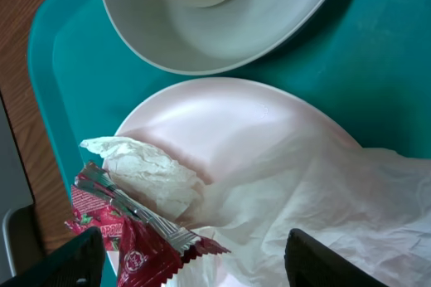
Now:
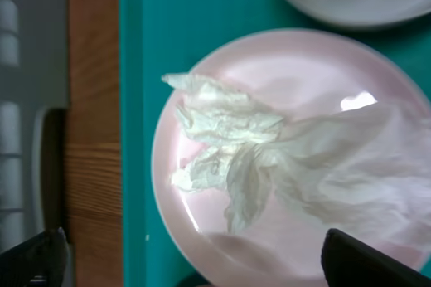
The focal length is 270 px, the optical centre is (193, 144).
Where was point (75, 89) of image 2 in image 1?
[35, 183]
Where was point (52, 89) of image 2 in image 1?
[11, 192]
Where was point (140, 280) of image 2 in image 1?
out of view
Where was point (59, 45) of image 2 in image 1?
[6, 146]
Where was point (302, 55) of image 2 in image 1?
[207, 101]
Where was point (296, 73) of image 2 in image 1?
[210, 119]
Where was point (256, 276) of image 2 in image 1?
out of view
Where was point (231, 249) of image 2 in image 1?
out of view
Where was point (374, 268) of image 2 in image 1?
on the gripper
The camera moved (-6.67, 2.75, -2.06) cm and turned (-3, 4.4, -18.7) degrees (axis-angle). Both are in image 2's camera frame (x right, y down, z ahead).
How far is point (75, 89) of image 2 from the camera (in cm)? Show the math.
Match in image 1: (35, 183)
Lens distortion: small
Corrected for the turn = (35, 183) rotated by (3, -4.4, 18.7) degrees = (4, 112)
Parallax in x = 4 - 75 = -71 px
Pixels from centre = 4 - 193 = -189 px
Depth = (focal length * move right - pixels from centre * move ahead) / parallax = (270 * (-6.67) - (-189) * (-2.06)) / (-71) = (-1800.9 - 389.34) / (-71) = -2190.24 / (-71) = 30.8 cm
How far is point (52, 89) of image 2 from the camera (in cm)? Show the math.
Match in image 1: (11, 192)
Lens distortion: small
Corrected for the turn = (11, 192) rotated by (3, -4.4, 18.7) degrees = (-24, 113)
Parallax in x = -24 - 52 = -76 px
Pixels from centre = -24 - 193 = -217 px
Depth = (focal length * move right - pixels from centre * move ahead) / parallax = (270 * (-6.67) - (-217) * (-2.06)) / (-76) = (-1800.9 - 447.02) / (-76) = -2247.92 / (-76) = 29.6 cm
